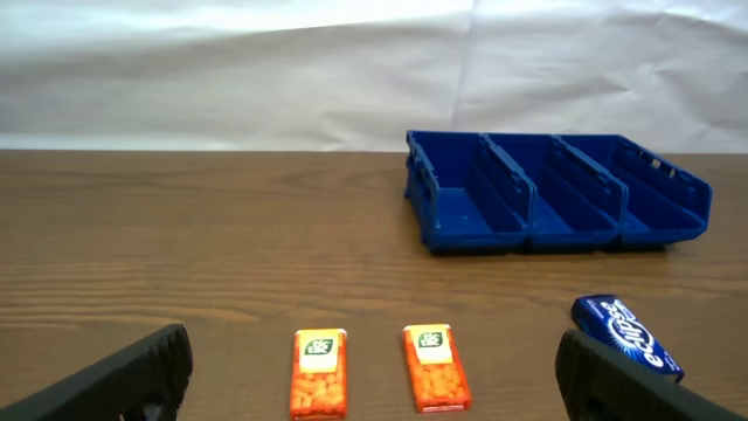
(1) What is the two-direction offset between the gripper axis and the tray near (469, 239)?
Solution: 3.4 in to the right, 4.7 in down
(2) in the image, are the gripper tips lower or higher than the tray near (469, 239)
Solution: lower
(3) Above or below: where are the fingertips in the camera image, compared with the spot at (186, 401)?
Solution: above
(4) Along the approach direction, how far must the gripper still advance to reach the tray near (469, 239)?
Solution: 10.2 in
